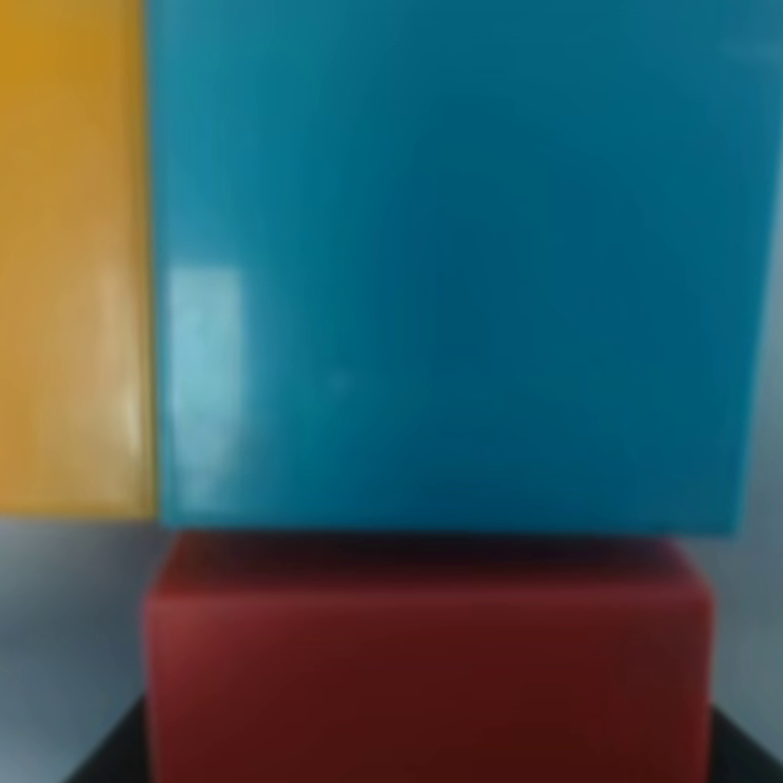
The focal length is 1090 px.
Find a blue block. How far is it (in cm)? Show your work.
Pixel: (463, 232)
Opposite edges: (156, 266), (765, 266)
Size in pixels = 765 - 156 = 609 px
True size ≈ 4.4 cm
Distance from the camera = focal length * true size / size in pixels = 1090 * 4.4 / 609 = 7.9 cm
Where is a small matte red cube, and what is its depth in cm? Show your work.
Pixel: (364, 697)
Opposite edges: (149, 696), (708, 696)
Size in pixels = 708 - 149 = 559 px
True size ≈ 4.3 cm
Distance from the camera = focal length * true size / size in pixels = 1090 * 4.3 / 559 = 8.4 cm
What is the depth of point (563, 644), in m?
0.09
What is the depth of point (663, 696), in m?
0.09
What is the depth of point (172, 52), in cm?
7.5
